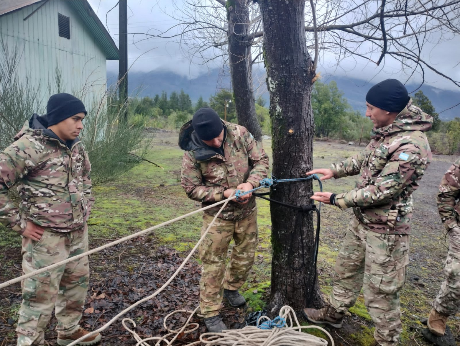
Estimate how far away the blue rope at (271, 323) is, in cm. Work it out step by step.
Endpoints: (256, 326), (286, 322)
Real span ≈ 23.9 cm
Span in pixels = √((286 − 256)² + (326 − 322)²) = 30 px
Focal length ≈ 320 px
Distance from the camera = focal length × real span ÷ span in pixels = 320 × 23.9 ÷ 30 = 254.9 cm
